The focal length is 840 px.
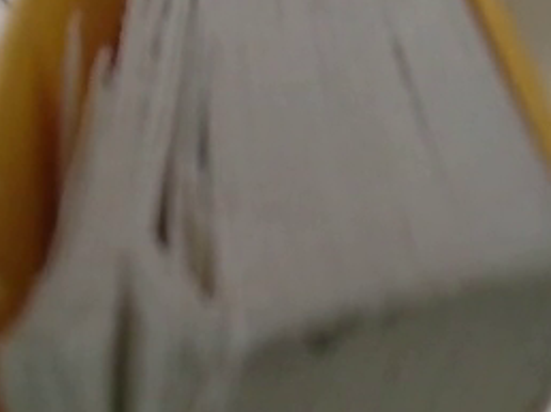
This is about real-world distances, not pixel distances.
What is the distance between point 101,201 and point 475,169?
0.92 inches

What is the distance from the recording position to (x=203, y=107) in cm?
5.5

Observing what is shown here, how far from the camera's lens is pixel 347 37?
0.191 feet

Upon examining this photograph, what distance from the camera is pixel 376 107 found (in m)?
0.06

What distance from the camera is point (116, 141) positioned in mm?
54

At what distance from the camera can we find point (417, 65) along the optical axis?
5.7cm

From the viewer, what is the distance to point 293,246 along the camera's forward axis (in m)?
0.05

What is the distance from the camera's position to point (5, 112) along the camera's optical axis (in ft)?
0.18

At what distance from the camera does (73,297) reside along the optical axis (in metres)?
0.05

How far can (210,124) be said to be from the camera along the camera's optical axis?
0.05 metres

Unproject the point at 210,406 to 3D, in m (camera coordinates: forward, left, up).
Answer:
(0.046, 0.004, -0.011)

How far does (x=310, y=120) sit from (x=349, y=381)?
0.02 meters

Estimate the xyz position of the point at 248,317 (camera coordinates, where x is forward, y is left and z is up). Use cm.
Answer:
(4.6, 0.2, -0.6)

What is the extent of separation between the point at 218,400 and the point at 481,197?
0.02m

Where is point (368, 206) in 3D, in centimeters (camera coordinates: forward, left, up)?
(5.1, -0.6, 0.0)

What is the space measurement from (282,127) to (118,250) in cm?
1.3
